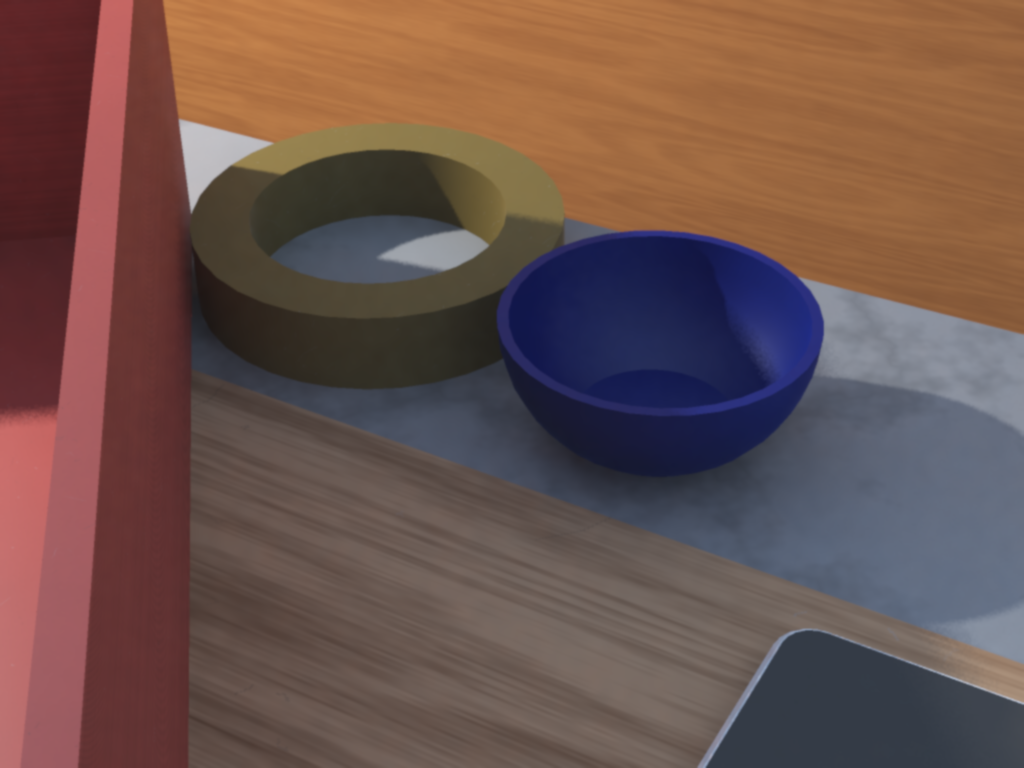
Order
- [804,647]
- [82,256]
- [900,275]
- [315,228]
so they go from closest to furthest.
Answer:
[82,256], [804,647], [315,228], [900,275]

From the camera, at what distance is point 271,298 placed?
49.2cm

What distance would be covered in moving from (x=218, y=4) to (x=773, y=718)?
0.572 meters

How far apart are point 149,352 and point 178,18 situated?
0.529 m

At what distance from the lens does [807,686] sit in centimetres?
39.5

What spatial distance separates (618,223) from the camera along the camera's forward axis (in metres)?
0.822

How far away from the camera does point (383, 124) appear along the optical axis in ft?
1.876

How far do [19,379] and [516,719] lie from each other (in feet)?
0.611

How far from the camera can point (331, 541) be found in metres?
0.447

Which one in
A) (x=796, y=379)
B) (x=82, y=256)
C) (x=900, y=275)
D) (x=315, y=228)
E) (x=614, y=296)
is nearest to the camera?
(x=82, y=256)

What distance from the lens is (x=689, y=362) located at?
497 millimetres

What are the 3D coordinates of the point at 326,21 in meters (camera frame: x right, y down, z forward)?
(-0.087, -0.169, 0.835)

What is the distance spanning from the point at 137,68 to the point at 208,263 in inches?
3.88

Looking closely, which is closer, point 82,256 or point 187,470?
point 82,256

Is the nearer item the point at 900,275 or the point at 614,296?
the point at 614,296

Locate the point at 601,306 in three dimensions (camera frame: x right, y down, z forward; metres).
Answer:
(0.025, -0.022, 0.497)

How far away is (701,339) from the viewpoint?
49.7 centimetres

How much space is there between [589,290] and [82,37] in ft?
0.546

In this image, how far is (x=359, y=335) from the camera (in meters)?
0.488

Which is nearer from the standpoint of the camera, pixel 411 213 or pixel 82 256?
pixel 82 256

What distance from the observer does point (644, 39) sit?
762mm

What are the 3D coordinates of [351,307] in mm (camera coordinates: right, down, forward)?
(-44, -21, 488)
